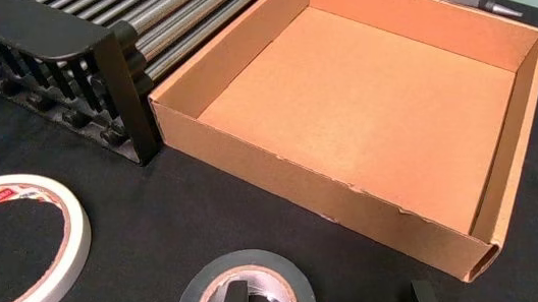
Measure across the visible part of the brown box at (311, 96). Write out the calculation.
Real size: about 19.9 cm
Edge pixels: (190, 59), (522, 161)
Size in the image = sqrt((522 - 190)^2 + (161 - 59)^2) = 347 px
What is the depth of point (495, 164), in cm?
24.8
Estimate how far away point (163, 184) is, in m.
0.238
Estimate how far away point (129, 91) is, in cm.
20.8
